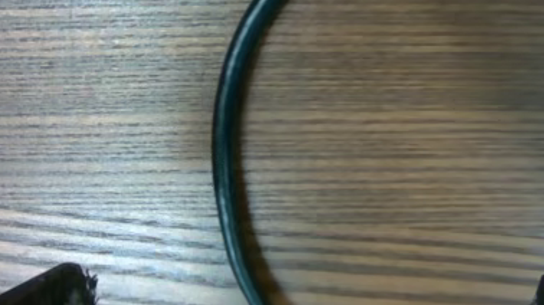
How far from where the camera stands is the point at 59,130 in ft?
0.425

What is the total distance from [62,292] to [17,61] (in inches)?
2.56

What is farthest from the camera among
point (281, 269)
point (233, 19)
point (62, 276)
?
point (281, 269)

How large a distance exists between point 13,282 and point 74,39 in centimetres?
7.8

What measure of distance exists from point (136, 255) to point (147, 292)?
1.3 centimetres

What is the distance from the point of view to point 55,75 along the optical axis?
124 millimetres

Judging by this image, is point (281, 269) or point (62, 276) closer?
point (62, 276)

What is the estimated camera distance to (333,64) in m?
0.114

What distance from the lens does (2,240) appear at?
0.144 metres

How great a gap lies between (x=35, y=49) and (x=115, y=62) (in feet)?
0.068

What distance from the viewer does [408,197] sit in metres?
0.124

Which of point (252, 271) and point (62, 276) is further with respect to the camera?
point (252, 271)

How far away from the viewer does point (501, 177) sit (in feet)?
0.389

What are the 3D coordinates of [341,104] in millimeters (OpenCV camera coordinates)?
(18, -12, 117)

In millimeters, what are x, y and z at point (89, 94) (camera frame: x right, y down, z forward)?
(-47, -15, 125)

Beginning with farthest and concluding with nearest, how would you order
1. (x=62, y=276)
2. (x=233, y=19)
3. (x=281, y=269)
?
1. (x=281, y=269)
2. (x=233, y=19)
3. (x=62, y=276)

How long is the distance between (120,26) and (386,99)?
6.9 centimetres

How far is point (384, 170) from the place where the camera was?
122 millimetres

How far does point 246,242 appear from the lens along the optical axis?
0.134 meters

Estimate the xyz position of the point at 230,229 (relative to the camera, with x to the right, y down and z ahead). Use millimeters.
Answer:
(-11, 21, 131)

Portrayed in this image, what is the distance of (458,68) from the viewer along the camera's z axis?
0.110m

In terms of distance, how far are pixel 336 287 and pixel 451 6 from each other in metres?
0.083
